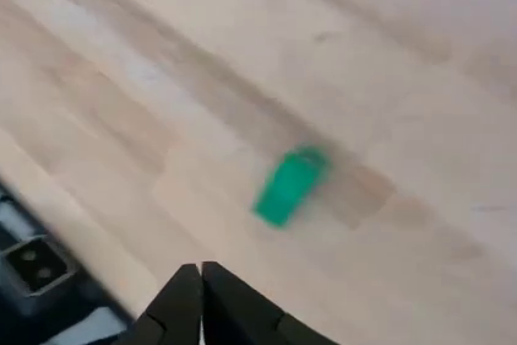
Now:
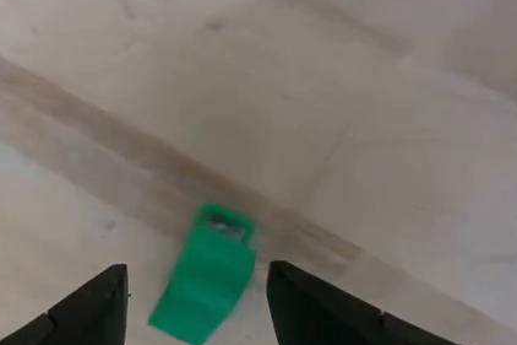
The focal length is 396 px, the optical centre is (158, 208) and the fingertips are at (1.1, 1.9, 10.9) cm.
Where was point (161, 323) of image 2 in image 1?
[260, 207]
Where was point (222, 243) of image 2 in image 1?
[301, 165]
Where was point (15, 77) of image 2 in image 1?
[204, 57]
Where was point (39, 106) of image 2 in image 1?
[212, 73]
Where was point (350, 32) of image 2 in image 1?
[403, 48]
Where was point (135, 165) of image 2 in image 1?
[261, 114]
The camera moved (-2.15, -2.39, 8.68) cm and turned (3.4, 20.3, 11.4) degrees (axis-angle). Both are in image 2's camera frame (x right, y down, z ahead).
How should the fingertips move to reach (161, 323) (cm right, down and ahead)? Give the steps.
Same point in image 1: (260, 207)
Lens distortion: small
Corrected for the turn = (260, 207) rotated by (-3.4, -20.3, -11.4) degrees = (118, 225)
Disparity in y = 225 − 323 = -98 px
Pixels from centre = 225 − 208 = 17 px
Depth = (focal length × move down − pixels from centre × move ahead) / disparity = (396 × (-2.39) − 17 × 8.68) / (-98) = (-946.44 − 147.56) / (-98) = -1094 / (-98) = 11.2 cm
Right of the camera = (x − centre x) × depth / focal length = (161 − 158) × 11.2 / 396 = 0.1 cm
Down from the camera = (y − centre y) × depth / focal length = (323 − 208) × 11.2 / 396 = 3.3 cm
Offset = (right, down, depth) − fingertips = (0.1, 3.3, 11.2) − (1.1, 1.9, 10.9) = (-1.0, 1.4, 0.3) cm
Would the fingertips close on that exact spot? maybe
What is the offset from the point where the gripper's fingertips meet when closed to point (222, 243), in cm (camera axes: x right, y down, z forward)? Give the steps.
Same point in image 1: (301, 165)
Lens distortion: small
Corrected for the turn = (301, 165) rotated by (-3.4, -20.3, -11.4) degrees = (147, 178)
Disparity in x = 147 − 222 = -75 px
Pixels from centre = 147 − 158 = -11 px
Depth = (focal length × move right − pixels from centre × move ahead) / disparity = (396 × (-2.15) − (-11) × 8.68) / (-75) = (-851.4 − (-95.48)) / (-75) = -755.92 / (-75) = 10.1 cm
Right of the camera = (x − centre x) × depth / focal length = (222 − 158) × 10.1 / 396 = 1.6 cm
Down from the camera = (y − centre y) × depth / focal length = (243 − 208) × 10.1 / 396 = 0.9 cm
Offset = (right, down, depth) − fingertips = (1.6, 0.9, 10.1) − (1.1, 1.9, 10.9) = (0.5, -1.0, -0.8) cm
Would the fingertips close on that exact spot? maybe
